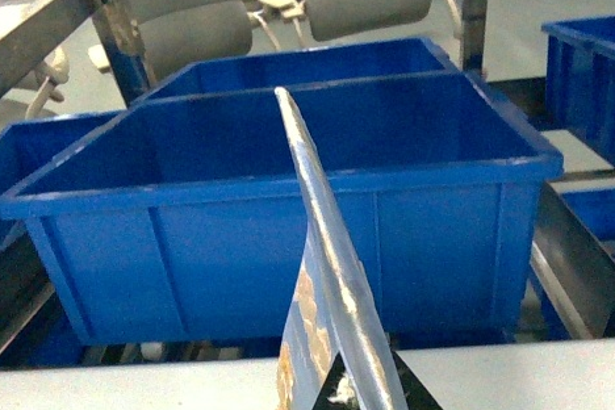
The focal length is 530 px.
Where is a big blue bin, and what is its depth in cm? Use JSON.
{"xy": [410, 54], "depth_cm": 95.8}
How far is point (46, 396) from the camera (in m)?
0.43
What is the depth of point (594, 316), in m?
0.51
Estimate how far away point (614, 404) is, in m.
0.36
